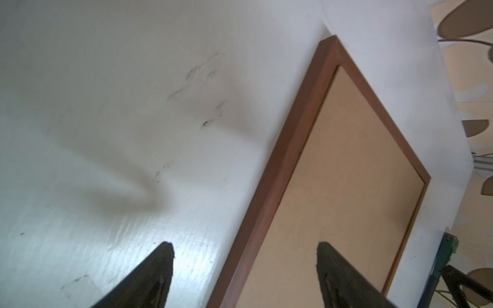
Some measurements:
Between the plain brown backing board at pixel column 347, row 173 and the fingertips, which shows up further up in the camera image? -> The plain brown backing board at pixel column 347, row 173 is further up in the camera image.
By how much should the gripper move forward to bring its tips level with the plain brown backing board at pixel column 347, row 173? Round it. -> About 10 cm.
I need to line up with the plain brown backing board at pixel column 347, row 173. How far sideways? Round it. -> For the plain brown backing board at pixel column 347, row 173: 11 cm right.
